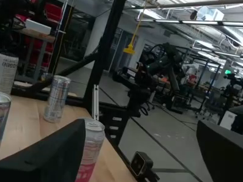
For the tool tip to get to the pink can seen at (x=89, y=154), move it 8 centimeters left, 16 centimeters down and 20 centimeters forward.
